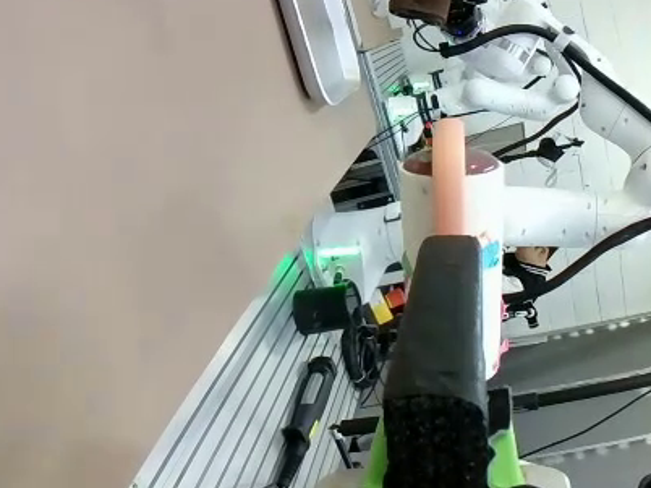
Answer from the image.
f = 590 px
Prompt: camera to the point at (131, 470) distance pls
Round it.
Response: The camera sees the point at (131, 470) at a depth of 35 cm.

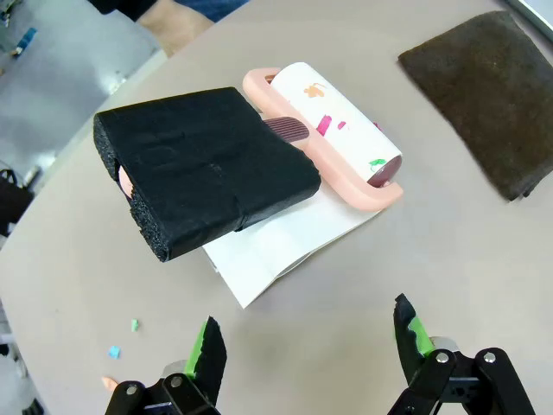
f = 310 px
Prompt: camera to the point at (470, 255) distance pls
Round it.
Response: The camera sees the point at (470, 255) at a depth of 22 cm.

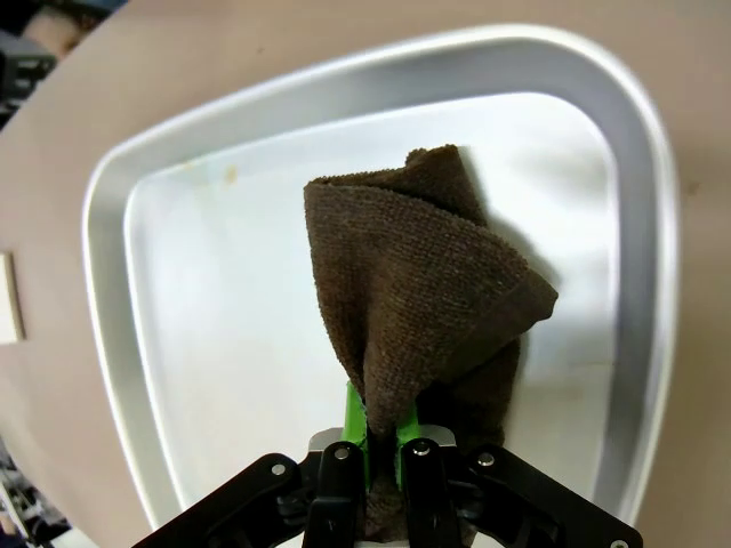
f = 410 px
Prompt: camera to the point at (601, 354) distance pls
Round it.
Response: The camera sees the point at (601, 354) at a depth of 14 cm.

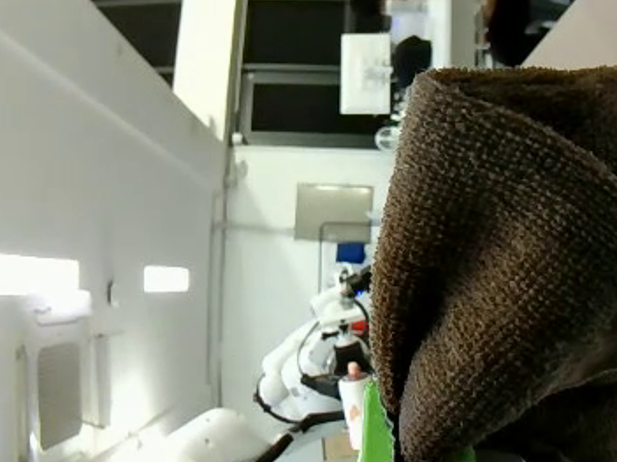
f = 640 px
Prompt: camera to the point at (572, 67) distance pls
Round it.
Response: The camera sees the point at (572, 67) at a depth of 66 cm.

